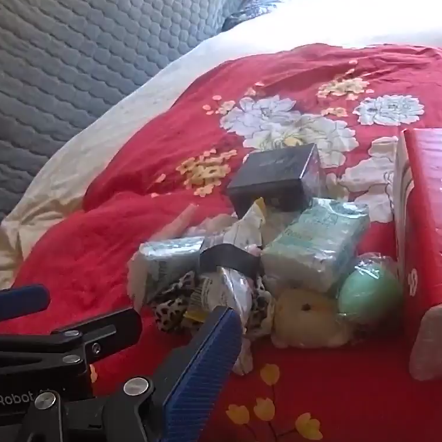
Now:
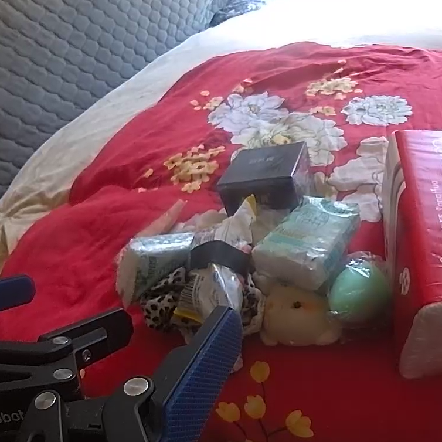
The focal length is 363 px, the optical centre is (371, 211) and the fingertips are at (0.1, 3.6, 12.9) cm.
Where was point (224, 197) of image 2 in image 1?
[234, 200]
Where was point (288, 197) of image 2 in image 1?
[298, 199]
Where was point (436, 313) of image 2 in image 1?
out of view
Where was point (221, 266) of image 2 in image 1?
[230, 269]
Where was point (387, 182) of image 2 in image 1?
[397, 181]
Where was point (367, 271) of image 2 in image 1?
[377, 272]
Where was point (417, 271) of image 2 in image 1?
[425, 272]
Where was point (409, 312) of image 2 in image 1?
[417, 313]
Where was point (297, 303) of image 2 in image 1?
[307, 305]
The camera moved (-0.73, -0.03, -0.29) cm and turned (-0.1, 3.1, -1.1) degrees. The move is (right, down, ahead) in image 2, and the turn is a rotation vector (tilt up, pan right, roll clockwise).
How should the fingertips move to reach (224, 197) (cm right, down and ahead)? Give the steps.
In image 1: (234, 200)
Lens distortion: too large to triangulate
Depth ≈ 31.3 cm
Right of the camera ≈ -13.4 cm
Down from the camera ≈ -1.3 cm
Offset = (right, down, depth) - fingertips = (-13.4, -1.3, 31.3) - (0.1, 3.6, 12.9) = (-13.5, -4.9, 18.4) cm
Between the fingers? no
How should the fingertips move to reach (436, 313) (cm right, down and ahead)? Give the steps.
In image 1: out of view, so can't triangulate
Depth ≈ 18.0 cm
Right of the camera ≈ 3.4 cm
Down from the camera ≈ 5.3 cm
Offset = (right, down, depth) - fingertips = (3.4, 5.3, 18.0) - (0.1, 3.6, 12.9) = (3.3, 1.7, 5.1) cm
Between the fingers? no
